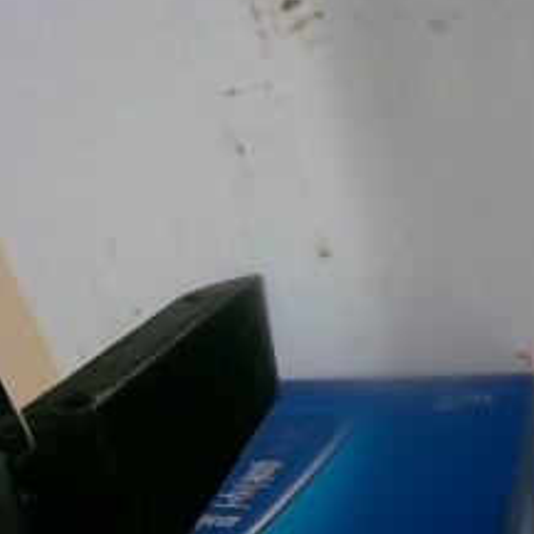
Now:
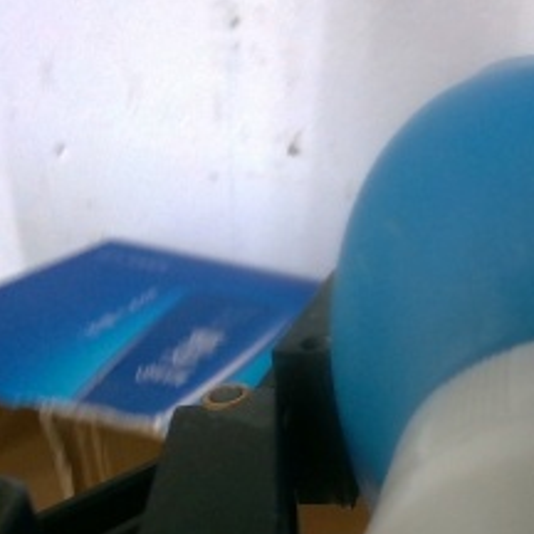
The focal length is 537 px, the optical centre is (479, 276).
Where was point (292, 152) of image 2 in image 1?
[323, 255]
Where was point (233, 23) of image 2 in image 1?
[240, 150]
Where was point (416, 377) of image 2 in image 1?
out of view
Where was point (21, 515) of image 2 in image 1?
on the gripper
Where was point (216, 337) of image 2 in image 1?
[274, 465]
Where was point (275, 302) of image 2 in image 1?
[337, 412]
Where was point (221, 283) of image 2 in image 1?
[287, 403]
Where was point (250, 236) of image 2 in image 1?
[309, 348]
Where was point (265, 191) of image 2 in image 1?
[310, 301]
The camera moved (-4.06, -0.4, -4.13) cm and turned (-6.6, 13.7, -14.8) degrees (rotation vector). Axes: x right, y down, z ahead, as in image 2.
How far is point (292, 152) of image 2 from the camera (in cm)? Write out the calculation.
In image 1: (323, 255)
Lens distortion: small
Without the rotation = (323, 255) rotated by (6.6, -13.7, 14.8) degrees = (189, 125)
Parallax in x = 189 - 292 = -103 px
Pixels from centre = 189 - 479 = -290 px
Depth = (focal length * move right - pixels from centre * move ahead) / parallax = (537 * (-4.06) - (-290) * (-4.13)) / (-103) = (-2180.22 - 1197.7) / (-103) = -3377.92 / (-103) = 32.8 cm
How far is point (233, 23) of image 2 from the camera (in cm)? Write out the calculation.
In image 1: (240, 150)
Lens distortion: small
Without the rotation = (240, 150) rotated by (6.6, -13.7, 14.8) degrees = (110, -29)
Parallax in x = 110 - 233 = -123 px
Pixels from centre = 110 - 479 = -369 px
Depth = (focal length * move right - pixels from centre * move ahead) / parallax = (537 * (-4.06) - (-369) * (-4.13)) / (-123) = (-2180.22 - 1523.97) / (-123) = -3704.19 / (-123) = 30.1 cm
